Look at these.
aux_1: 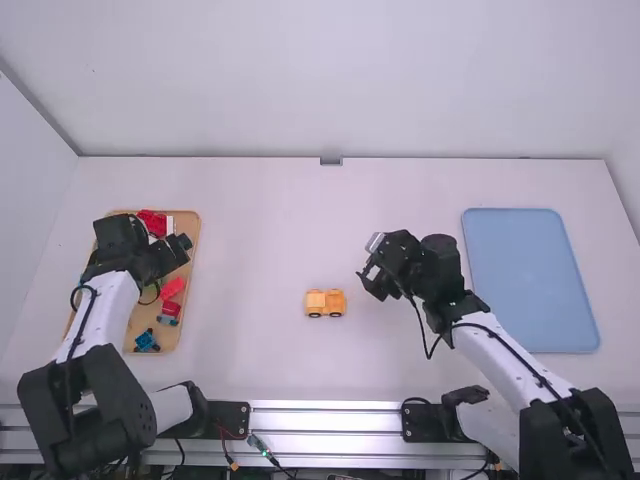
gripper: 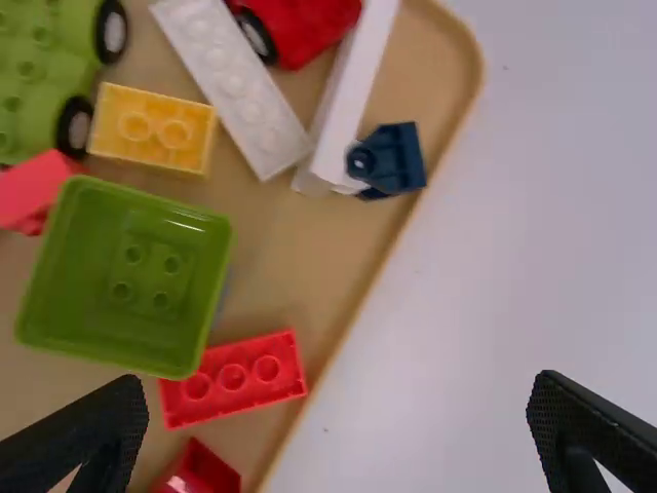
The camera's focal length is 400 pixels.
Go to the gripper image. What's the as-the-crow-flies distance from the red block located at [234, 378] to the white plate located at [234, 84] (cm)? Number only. 13.9
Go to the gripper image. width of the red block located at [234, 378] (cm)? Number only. 3.1
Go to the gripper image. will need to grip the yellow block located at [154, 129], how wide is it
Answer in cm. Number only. 3.3
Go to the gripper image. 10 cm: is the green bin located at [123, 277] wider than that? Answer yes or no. No
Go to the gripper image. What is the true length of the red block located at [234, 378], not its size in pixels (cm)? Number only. 6.5
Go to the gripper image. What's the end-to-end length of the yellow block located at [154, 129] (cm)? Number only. 5.0
